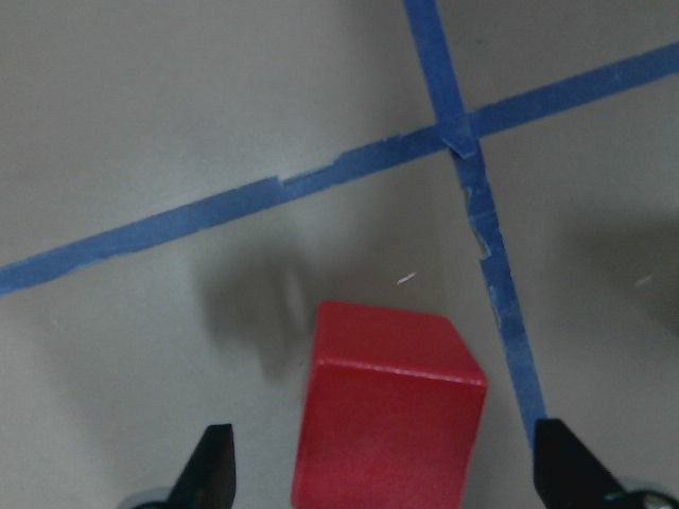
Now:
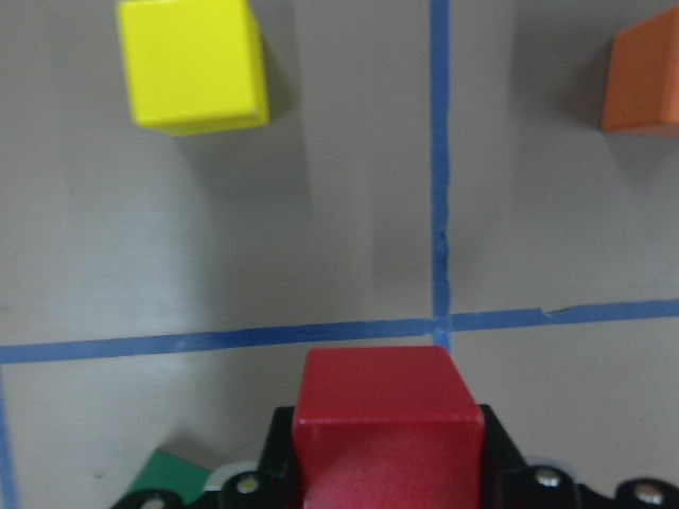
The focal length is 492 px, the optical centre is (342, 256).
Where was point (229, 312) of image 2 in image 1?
out of view
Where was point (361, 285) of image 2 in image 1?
out of view
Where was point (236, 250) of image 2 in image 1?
out of view
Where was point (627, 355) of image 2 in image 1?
out of view
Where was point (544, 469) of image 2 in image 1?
on the gripper
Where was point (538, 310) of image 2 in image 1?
out of view
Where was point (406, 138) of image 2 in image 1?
out of view
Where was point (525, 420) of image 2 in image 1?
out of view
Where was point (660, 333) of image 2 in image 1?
out of view
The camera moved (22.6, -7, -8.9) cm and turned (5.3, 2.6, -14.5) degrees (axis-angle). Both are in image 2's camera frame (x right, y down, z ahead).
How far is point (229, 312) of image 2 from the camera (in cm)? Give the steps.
In image 1: out of view, so can't triangulate
Estimated depth ≈ 26.0 cm
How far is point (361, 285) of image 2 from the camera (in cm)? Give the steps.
In image 1: out of view, so can't triangulate
Estimated depth ≈ 26.0 cm
